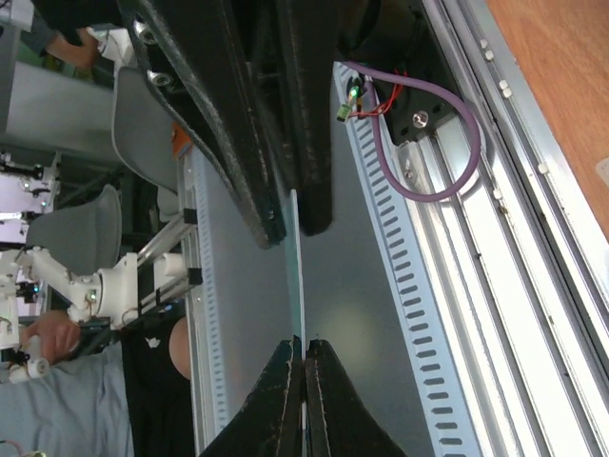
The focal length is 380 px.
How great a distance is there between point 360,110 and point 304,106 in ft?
1.00

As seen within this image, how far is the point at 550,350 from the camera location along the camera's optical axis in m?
0.25

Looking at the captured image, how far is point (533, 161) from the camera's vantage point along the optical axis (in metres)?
0.27

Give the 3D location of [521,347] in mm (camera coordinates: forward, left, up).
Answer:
(260, -154, -85)

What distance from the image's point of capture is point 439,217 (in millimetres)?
316

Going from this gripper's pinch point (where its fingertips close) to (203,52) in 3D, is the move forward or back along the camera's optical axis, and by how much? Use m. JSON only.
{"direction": "back", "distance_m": 0.018}

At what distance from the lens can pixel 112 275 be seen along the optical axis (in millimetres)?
850

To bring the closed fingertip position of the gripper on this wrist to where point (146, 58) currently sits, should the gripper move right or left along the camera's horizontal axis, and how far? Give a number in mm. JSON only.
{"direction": "left", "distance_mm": 45}

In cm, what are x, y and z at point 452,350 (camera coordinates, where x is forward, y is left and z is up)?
(29.6, -12.0, -9.9)

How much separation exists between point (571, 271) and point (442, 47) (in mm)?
212

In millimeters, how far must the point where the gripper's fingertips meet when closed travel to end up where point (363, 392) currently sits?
299

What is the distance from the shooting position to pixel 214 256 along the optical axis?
62.5cm

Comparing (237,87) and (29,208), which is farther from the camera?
(29,208)

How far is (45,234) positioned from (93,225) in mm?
221

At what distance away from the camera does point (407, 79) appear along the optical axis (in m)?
0.33

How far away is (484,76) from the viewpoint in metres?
0.30

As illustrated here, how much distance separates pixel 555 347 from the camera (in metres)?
0.24

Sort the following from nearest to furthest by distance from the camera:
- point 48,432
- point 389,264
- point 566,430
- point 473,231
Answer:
point 566,430, point 473,231, point 389,264, point 48,432

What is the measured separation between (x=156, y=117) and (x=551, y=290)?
2.600ft

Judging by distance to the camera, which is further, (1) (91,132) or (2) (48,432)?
(1) (91,132)

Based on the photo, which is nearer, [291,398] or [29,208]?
[291,398]

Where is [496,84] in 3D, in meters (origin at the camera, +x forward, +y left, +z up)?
(0.293, -0.154, 0.112)

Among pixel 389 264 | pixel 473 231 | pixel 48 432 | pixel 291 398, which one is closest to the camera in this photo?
pixel 291 398

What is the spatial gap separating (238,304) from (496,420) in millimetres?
372

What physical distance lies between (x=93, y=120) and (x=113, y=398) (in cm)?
262.9

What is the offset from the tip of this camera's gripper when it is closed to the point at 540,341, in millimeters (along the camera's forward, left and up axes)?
(156, -162, -45)

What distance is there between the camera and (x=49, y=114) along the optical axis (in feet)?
8.83
